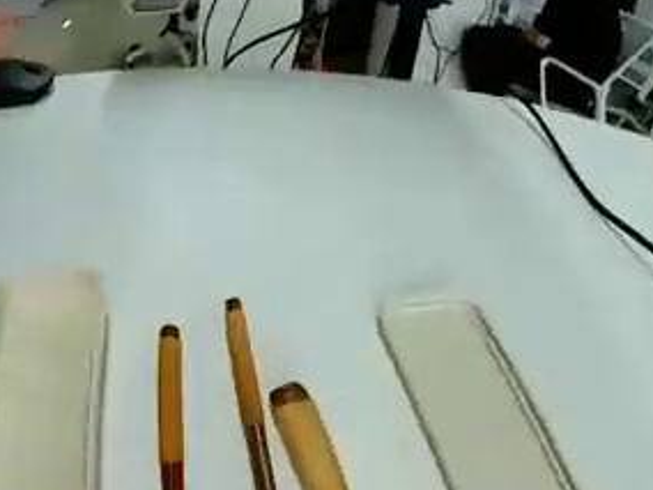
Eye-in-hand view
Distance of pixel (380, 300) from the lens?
231 mm
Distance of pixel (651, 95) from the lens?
2604 mm
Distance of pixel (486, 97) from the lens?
517 mm
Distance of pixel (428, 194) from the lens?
318 mm
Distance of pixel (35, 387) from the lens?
158 mm
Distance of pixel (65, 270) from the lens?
210 mm
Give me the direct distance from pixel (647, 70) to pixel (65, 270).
3528 mm
